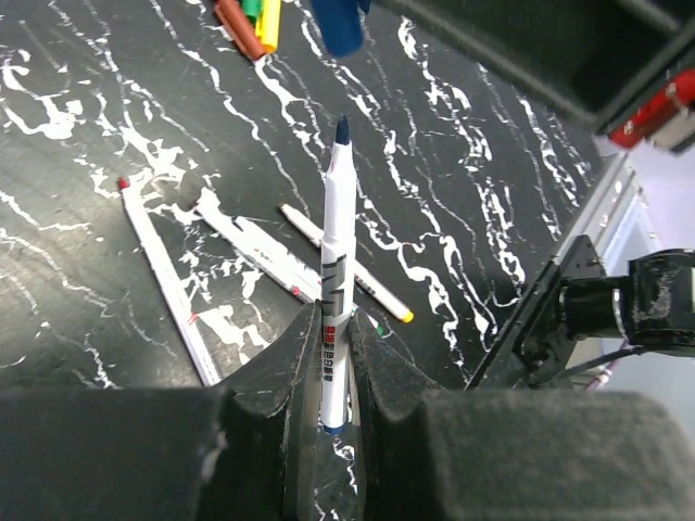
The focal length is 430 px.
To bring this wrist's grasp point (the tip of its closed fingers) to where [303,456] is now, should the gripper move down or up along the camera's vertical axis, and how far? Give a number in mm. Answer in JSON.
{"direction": "down", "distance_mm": 22}

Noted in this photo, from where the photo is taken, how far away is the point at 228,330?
0.818 ft

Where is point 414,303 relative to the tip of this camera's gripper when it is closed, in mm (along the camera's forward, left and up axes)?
(187, -60, -13)

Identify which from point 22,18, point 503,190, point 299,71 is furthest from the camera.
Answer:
point 503,190

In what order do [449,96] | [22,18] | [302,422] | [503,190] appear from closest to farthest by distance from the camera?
[302,422] → [22,18] → [449,96] → [503,190]

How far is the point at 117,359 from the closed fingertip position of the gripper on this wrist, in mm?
132

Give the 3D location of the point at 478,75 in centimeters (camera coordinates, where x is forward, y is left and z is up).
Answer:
(42.7, -13.9, 18.9)

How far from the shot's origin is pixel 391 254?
32.9 centimetres

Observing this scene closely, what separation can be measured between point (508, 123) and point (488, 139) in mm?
48

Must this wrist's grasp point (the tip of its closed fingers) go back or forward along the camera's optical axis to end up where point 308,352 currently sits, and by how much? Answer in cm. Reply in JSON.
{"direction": "back", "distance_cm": 4.5}

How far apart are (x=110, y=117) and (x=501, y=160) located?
35.2 cm

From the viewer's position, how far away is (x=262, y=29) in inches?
11.00

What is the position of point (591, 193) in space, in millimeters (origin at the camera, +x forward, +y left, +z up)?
(538, -320, 88)

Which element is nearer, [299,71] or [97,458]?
[97,458]

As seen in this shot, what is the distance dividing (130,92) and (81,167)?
5.2cm

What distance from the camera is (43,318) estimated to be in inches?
7.84

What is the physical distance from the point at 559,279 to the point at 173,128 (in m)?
0.403

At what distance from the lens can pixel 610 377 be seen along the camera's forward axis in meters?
0.498

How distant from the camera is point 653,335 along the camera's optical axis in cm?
35.7

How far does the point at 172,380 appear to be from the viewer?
0.748 feet

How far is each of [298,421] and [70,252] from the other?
18.3 cm

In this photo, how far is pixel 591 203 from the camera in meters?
0.532

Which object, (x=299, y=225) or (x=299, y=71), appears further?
(x=299, y=71)

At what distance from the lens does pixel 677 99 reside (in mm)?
90

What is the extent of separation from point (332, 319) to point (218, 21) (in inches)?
9.08

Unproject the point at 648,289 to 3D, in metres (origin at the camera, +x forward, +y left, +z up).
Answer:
(0.361, -0.265, -0.022)

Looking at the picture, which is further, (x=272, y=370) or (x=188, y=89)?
(x=188, y=89)
